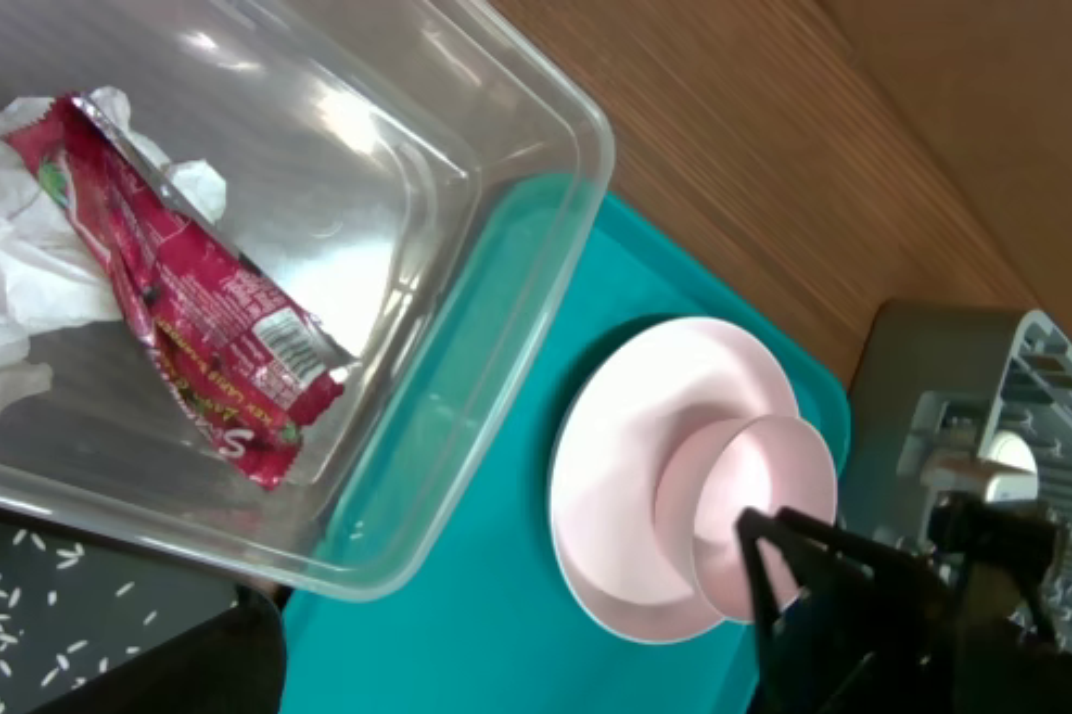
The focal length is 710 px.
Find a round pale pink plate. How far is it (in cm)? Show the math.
Position in the image: (695, 376)
Edge pixels: (603, 625), (717, 320)
Size in the image = √((717 - 603)² + (625 - 320)²) = 326 px
Actual size ≈ 18.1 cm
Depth = focal length · actual size / size in the image = 710 · 18.1 / 326 = 39.4 cm
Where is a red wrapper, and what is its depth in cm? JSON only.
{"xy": [226, 335], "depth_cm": 25.6}
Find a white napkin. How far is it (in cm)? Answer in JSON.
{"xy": [16, 278], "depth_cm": 21.5}
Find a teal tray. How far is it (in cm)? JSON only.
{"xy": [463, 682], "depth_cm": 35.4}
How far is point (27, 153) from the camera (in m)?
0.203
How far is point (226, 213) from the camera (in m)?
0.273
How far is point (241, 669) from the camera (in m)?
0.085
